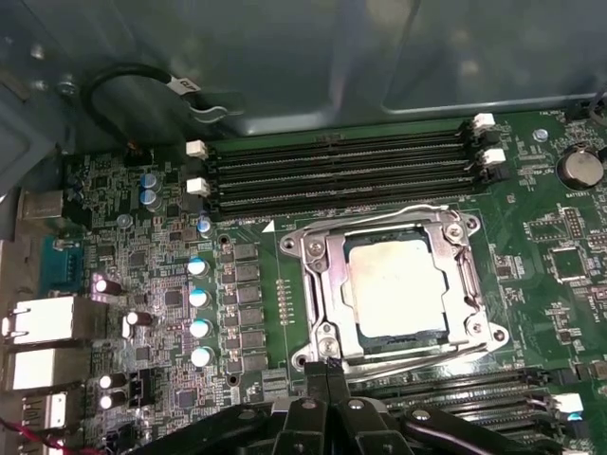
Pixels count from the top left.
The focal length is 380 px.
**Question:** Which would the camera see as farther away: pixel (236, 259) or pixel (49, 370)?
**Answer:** pixel (236, 259)

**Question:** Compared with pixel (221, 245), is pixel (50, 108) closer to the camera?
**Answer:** yes

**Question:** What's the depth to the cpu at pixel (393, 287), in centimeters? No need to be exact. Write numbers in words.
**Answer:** eighteen centimetres

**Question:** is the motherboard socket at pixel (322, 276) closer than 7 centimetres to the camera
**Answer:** no

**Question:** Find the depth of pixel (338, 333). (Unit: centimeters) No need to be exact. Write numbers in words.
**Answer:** seventeen centimetres

